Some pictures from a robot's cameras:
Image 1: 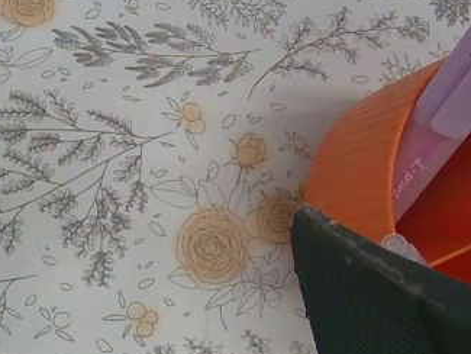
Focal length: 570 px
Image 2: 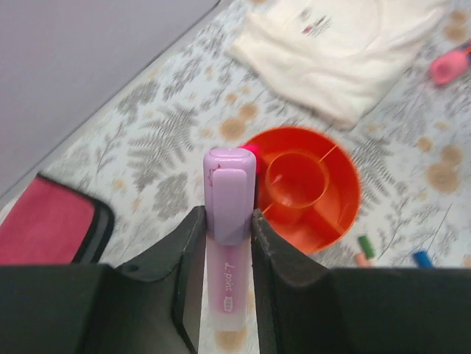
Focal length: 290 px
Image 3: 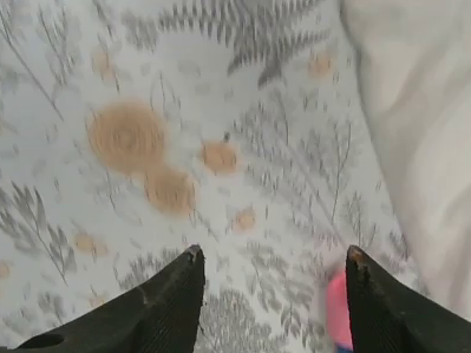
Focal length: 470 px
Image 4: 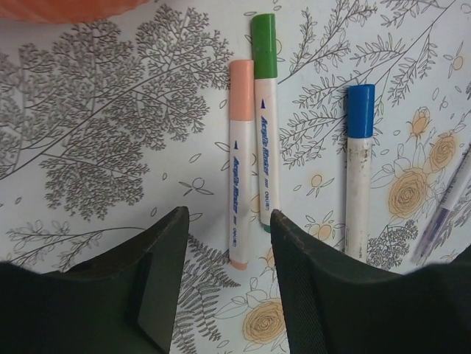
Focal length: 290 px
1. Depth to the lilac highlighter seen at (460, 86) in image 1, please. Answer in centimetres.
22.1 cm.
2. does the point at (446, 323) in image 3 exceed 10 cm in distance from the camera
No.
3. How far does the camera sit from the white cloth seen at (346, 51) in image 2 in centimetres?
47.1 cm.
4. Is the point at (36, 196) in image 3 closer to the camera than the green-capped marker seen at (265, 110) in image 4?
No.
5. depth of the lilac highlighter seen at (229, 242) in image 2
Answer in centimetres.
14.3 cm.
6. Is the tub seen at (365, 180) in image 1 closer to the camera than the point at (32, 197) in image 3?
Yes.
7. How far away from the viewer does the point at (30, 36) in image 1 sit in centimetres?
28.0 cm.
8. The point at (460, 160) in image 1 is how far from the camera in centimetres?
26.0 cm.
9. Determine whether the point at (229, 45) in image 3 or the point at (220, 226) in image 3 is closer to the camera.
The point at (229, 45) in image 3.
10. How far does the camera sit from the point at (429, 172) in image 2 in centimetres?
41.5 cm.
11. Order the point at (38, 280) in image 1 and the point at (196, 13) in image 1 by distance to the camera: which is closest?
The point at (38, 280) in image 1.
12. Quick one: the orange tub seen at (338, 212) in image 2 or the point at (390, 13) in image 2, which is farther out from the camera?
The point at (390, 13) in image 2.
